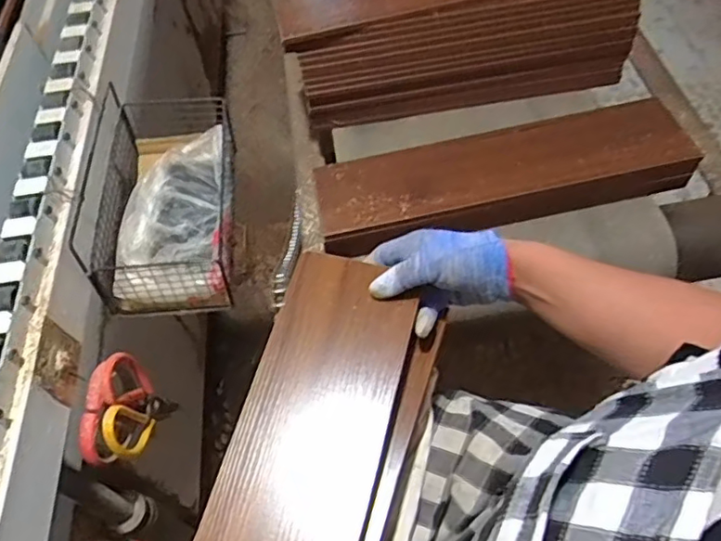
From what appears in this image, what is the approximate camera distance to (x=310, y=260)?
0.55m

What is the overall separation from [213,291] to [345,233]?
6.75 inches

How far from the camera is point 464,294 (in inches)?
20.00

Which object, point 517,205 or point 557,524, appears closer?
point 557,524

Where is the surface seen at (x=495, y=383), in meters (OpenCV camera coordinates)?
(0.302, 0.252, 1.303)

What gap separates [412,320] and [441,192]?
274 millimetres

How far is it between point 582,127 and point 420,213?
0.840 feet

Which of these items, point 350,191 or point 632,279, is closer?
point 632,279

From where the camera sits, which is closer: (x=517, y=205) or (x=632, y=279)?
(x=632, y=279)

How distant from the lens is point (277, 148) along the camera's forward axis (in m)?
1.97

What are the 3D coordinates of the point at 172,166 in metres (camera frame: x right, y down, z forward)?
(-0.241, -0.133, 0.744)

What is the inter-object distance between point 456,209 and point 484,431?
284 millimetres

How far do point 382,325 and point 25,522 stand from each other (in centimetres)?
32.7

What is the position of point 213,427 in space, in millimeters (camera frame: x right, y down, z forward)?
(-344, 368, 1370)

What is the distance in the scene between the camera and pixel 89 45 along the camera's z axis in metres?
0.70

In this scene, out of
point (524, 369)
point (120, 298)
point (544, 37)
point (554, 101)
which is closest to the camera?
point (120, 298)

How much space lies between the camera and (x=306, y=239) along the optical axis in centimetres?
88.7

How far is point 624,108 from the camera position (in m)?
0.79

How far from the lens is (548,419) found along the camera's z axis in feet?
1.88

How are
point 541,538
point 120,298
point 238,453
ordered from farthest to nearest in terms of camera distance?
point 120,298, point 238,453, point 541,538

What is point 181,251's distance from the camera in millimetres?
660

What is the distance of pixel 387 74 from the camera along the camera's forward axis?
0.84 meters

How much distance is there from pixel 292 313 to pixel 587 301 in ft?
0.82
